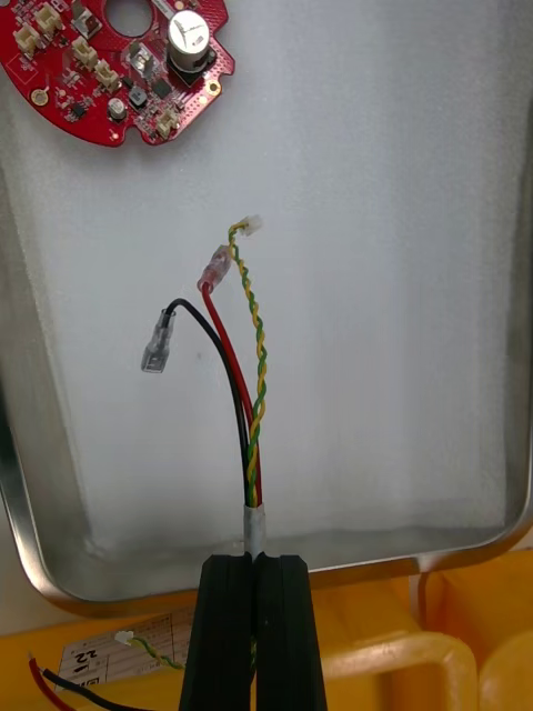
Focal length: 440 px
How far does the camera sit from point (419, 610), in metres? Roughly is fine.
Its depth is about 0.26 metres.
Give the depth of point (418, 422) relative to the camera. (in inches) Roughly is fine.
The camera is 9 inches from point (418, 422).
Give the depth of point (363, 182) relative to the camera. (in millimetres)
Around 203 millimetres.
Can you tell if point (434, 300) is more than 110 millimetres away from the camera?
Yes.
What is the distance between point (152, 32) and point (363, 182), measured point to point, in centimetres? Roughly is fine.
~11 centimetres
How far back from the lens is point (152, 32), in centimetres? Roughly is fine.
Point (152, 32) sits about 18 centimetres away.
